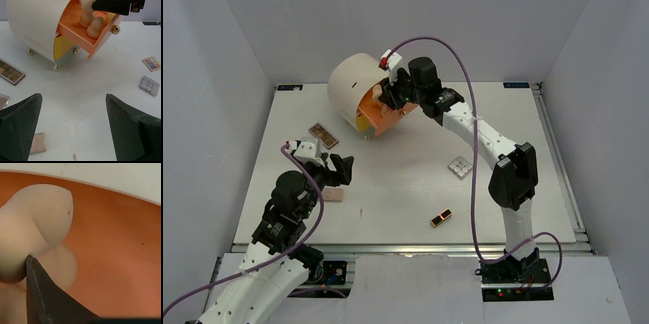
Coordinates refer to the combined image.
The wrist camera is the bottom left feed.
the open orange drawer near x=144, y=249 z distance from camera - 24.3cm.
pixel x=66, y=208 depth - 16.5cm.
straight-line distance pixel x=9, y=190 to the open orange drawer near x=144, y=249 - 11.0cm.
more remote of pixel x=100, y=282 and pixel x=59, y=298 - Pixel x=100, y=282.
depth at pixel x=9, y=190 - 22.1cm.
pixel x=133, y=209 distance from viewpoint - 24.6cm.
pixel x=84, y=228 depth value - 23.4cm.
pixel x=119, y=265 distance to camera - 23.5cm.
